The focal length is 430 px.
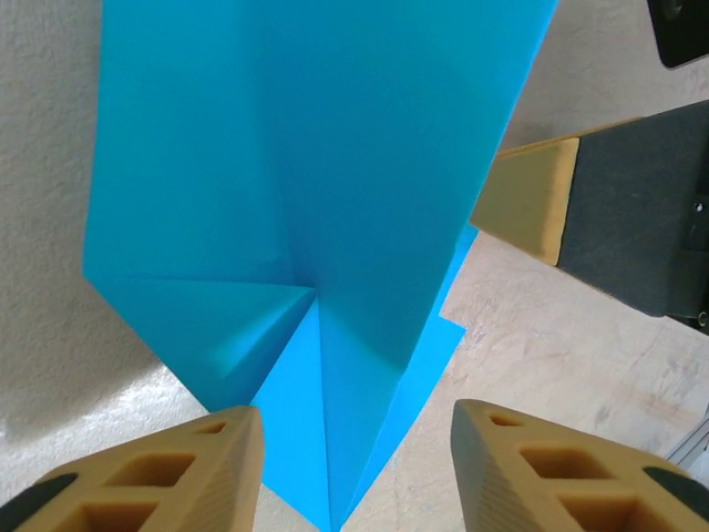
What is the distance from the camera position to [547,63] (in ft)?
0.542

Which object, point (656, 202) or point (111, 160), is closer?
point (111, 160)

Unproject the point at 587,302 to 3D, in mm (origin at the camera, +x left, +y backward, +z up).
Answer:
(-134, -241, -22)

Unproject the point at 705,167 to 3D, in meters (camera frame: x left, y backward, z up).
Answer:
(-0.096, -0.116, 0.026)

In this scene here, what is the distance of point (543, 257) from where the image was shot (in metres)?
0.122

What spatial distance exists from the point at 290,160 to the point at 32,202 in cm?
5.0

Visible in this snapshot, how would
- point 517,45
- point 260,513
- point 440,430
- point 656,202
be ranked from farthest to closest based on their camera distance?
point 440,430, point 260,513, point 656,202, point 517,45

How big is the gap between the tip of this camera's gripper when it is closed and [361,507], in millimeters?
96

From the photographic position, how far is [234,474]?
0.246 feet

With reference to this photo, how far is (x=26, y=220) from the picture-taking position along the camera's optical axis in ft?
0.270

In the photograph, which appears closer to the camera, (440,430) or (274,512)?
(274,512)

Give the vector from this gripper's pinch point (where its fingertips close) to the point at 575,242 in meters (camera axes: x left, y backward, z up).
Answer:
(-0.062, -0.027, 0.040)

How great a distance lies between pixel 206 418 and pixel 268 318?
23 millimetres

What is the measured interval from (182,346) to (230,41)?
0.062m

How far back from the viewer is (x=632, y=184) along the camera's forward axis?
4.55 inches

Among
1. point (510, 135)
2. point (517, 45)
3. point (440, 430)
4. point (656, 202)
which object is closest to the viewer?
point (517, 45)

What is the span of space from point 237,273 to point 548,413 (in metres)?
0.226

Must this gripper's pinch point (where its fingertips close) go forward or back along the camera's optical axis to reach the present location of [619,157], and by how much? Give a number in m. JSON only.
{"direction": "forward", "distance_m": 0.021}

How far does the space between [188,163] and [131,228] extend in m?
0.018

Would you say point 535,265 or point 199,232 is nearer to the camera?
point 199,232

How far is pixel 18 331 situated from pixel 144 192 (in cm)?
3.8

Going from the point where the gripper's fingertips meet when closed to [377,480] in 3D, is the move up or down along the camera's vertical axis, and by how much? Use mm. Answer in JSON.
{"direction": "down", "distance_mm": 51}

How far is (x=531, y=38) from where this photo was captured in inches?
2.77

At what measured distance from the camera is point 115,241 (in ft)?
0.283

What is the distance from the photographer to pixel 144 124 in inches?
3.32

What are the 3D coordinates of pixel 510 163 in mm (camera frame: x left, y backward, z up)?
(-47, -127, 29)

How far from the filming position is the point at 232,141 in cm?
8.9
